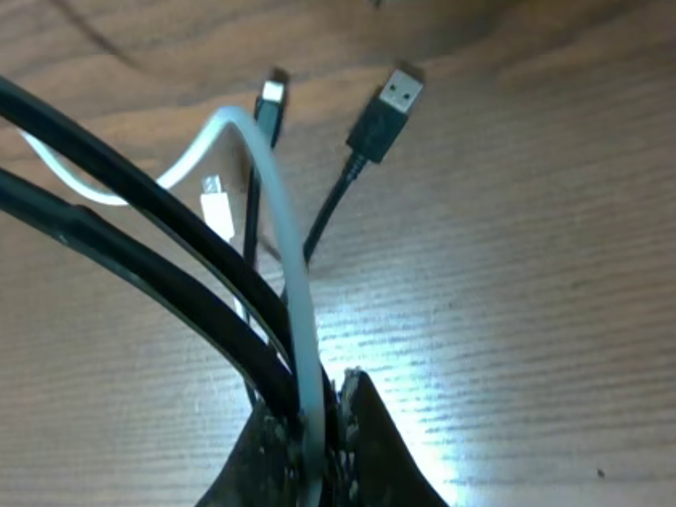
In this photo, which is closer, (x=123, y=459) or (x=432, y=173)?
(x=432, y=173)

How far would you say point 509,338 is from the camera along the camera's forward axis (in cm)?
21.3

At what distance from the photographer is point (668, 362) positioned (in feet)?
0.68

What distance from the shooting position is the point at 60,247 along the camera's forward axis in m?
0.23

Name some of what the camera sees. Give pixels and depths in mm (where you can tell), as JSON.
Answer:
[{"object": "white cable", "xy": [284, 227]}, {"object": "black USB plug", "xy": [388, 113], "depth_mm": 199}]

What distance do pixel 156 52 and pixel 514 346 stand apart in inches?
7.40

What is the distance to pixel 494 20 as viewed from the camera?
189 mm

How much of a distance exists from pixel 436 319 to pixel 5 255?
0.20 m

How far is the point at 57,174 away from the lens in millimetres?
225

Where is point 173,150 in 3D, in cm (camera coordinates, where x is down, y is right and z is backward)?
(-4.4, -7.0, -21.6)

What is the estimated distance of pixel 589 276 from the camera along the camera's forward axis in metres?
0.20

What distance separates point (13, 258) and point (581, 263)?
0.815ft

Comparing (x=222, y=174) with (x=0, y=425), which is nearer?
(x=222, y=174)

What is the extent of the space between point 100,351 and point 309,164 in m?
0.13

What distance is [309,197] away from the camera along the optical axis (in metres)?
0.21

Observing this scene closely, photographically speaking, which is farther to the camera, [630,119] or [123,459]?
[123,459]

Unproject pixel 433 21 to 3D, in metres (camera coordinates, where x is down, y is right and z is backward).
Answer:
(-0.086, 0.035, -0.192)

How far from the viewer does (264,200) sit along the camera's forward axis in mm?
213
